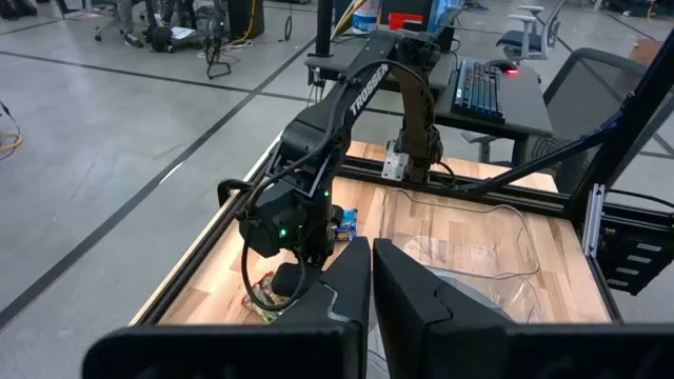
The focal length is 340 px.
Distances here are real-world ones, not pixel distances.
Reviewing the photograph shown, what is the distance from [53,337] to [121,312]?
0.796 ft

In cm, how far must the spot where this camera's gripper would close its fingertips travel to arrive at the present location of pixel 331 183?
33.6

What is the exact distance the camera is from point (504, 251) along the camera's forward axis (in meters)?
0.688

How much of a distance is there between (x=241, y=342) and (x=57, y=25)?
609.3cm

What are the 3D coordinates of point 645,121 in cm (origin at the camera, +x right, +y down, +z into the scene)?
(53.9, -12.6, 59.6)

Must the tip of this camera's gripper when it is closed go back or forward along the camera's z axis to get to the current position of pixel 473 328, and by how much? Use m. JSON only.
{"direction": "back", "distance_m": 0.065}

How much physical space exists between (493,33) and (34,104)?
4.579 meters

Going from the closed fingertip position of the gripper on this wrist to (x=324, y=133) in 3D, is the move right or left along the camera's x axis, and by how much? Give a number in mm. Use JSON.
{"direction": "left", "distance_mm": 28}

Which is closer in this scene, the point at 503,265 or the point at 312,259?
the point at 312,259

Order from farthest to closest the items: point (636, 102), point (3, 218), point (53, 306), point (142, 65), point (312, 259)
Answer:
point (142, 65) > point (3, 218) > point (53, 306) > point (636, 102) > point (312, 259)

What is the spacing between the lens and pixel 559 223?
75.7cm

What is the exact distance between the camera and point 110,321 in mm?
1399

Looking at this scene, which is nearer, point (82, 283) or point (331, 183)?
point (331, 183)

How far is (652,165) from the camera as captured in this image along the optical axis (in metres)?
2.476

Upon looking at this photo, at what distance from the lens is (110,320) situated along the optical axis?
1.404m

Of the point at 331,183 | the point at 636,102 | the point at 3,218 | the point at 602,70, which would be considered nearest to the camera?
the point at 331,183

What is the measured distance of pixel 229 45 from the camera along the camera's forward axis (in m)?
3.990

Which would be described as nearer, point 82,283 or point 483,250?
point 483,250

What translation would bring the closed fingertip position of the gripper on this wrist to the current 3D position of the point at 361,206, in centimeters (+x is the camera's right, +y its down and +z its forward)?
(3.9, 1.3, 66.2)

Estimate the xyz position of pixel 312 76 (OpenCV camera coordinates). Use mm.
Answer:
(-94, -393, 1150)

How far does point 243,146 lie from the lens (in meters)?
2.427

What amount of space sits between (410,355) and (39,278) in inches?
81.63

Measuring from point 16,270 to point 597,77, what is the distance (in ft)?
8.527

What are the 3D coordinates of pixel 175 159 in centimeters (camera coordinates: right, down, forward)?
(-111.1, -22.4, 229.3)

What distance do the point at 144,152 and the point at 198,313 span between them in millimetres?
2174

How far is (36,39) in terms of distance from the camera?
395.9 centimetres

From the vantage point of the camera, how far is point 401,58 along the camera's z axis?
48.5cm
